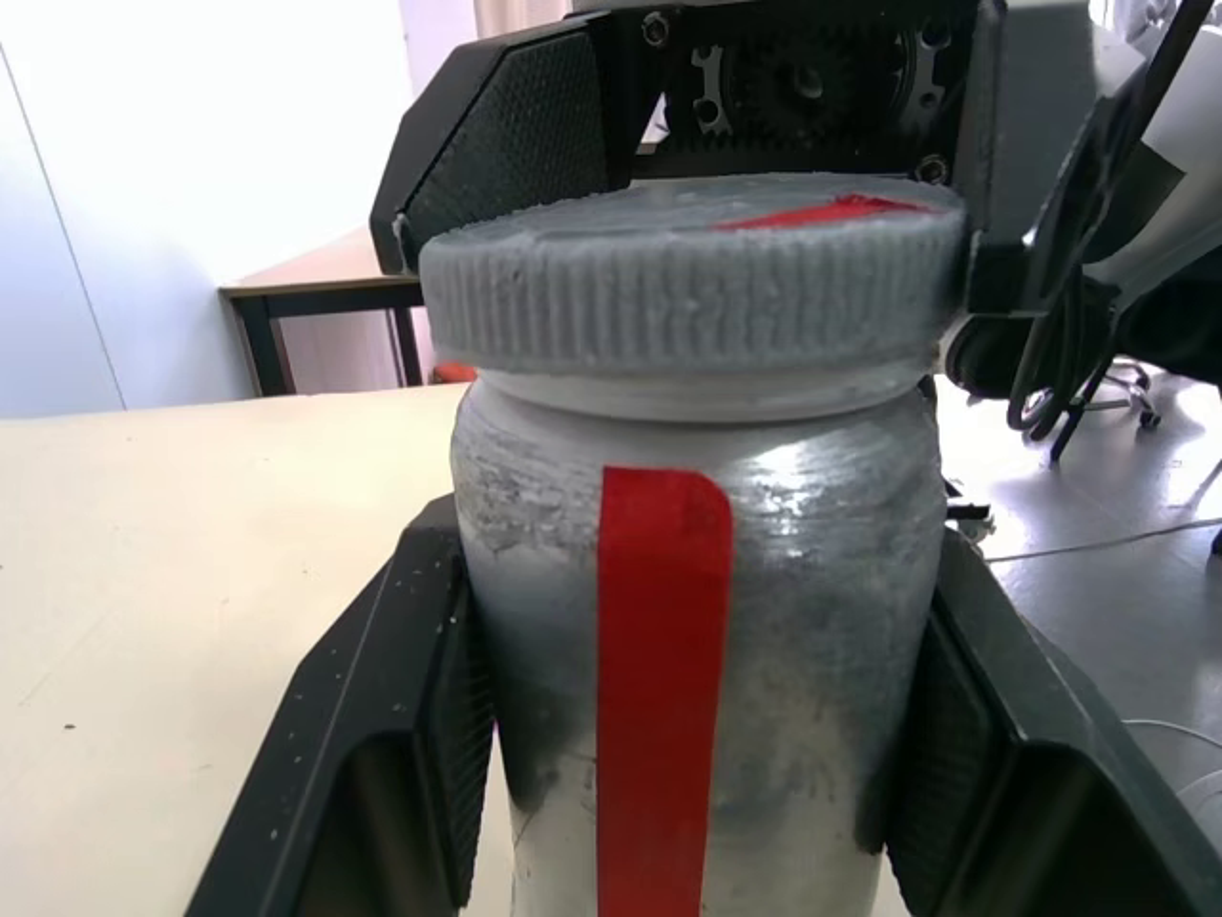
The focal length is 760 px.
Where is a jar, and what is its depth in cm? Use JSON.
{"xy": [697, 633], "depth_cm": 6.0}
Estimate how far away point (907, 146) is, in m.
0.125
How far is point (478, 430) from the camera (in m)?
0.066
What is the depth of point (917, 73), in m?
0.117
